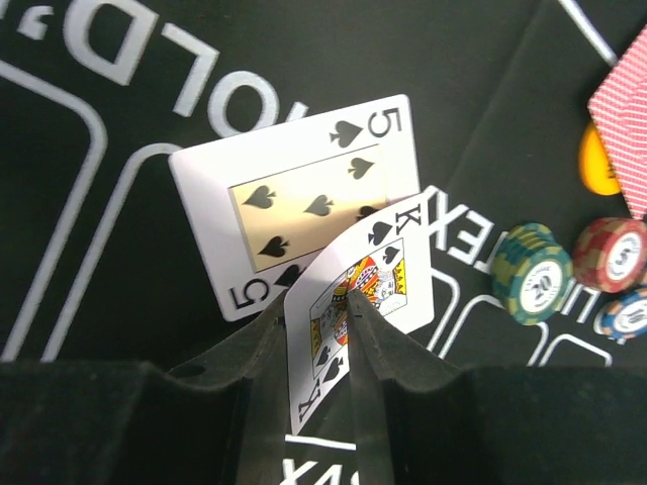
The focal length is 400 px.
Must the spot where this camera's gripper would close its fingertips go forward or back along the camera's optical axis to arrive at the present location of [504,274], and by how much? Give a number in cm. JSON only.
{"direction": "forward", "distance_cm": 3.2}

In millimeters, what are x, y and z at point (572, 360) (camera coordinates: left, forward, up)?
(-154, 244, -71)

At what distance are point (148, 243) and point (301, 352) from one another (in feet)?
0.20

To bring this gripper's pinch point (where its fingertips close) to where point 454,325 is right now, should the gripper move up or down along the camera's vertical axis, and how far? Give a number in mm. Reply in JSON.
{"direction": "down", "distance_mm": 19}

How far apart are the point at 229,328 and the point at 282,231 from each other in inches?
1.61

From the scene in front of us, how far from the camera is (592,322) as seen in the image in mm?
241

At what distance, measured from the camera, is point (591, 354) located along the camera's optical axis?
25.0 centimetres

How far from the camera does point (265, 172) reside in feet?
0.44

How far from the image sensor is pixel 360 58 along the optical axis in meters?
0.14

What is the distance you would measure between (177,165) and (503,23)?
13.7 cm

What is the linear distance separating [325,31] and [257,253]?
0.256 ft

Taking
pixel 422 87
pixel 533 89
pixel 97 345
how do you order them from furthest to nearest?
1. pixel 533 89
2. pixel 422 87
3. pixel 97 345

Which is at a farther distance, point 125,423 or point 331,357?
point 331,357

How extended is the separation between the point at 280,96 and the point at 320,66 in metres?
0.02

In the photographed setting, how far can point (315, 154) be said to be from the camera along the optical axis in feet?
0.46

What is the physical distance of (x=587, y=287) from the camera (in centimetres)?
22.8

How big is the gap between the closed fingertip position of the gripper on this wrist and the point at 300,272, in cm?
1.3

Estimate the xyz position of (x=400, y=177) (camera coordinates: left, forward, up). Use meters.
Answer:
(-0.030, 0.157, 0.027)

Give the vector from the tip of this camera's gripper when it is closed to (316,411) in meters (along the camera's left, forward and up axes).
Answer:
(0.002, 0.025, -0.053)

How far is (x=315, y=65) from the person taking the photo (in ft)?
0.43

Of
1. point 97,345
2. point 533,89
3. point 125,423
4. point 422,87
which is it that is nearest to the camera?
point 125,423

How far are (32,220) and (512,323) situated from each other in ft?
0.70

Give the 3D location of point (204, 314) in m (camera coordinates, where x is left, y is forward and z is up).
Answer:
(0.042, 0.141, -0.024)

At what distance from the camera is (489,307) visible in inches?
7.86

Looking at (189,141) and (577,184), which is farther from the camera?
(577,184)

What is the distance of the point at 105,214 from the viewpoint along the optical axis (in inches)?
4.71

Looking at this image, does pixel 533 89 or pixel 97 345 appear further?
pixel 533 89
